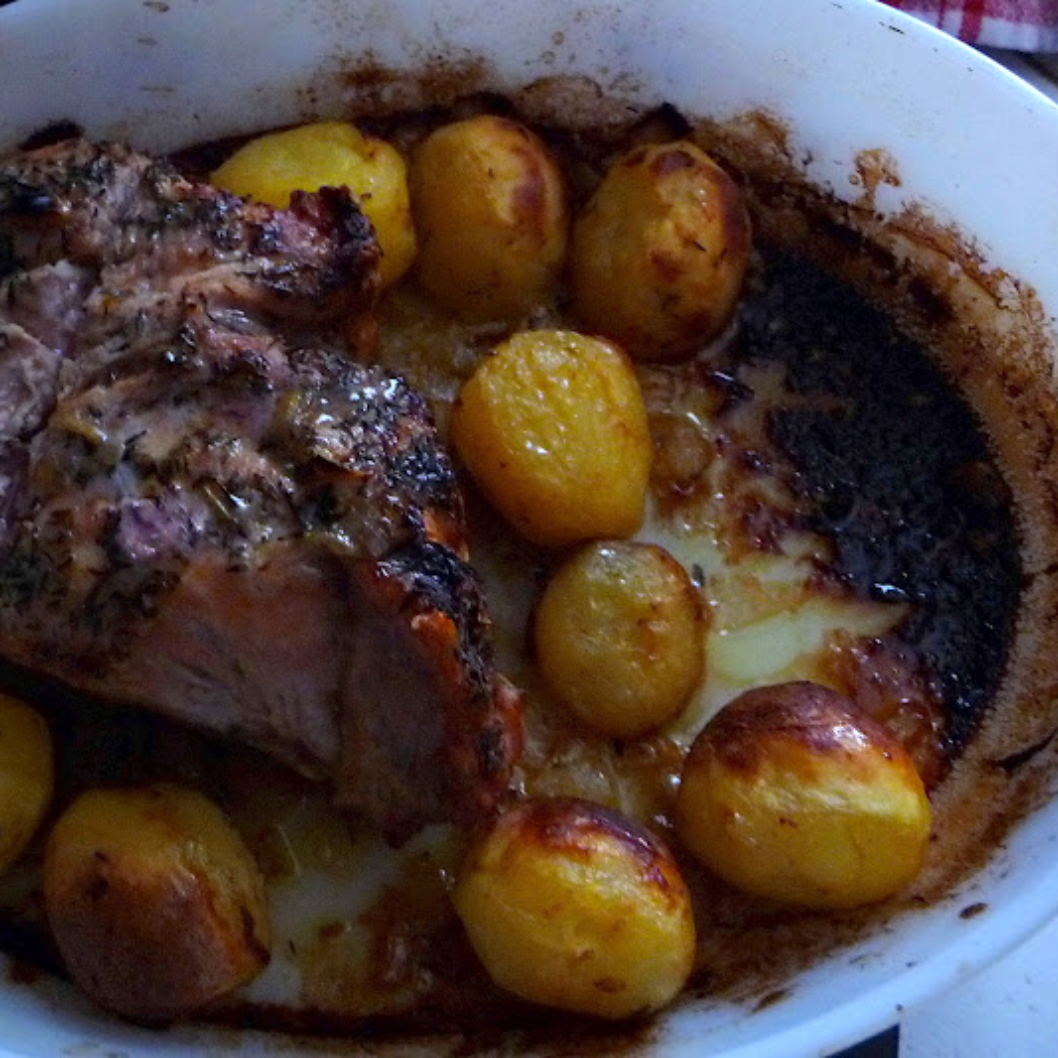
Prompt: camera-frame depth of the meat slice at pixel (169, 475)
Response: Around 47.9cm

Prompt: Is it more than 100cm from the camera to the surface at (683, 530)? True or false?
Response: False

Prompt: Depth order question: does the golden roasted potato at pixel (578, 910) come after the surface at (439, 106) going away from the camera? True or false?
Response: False

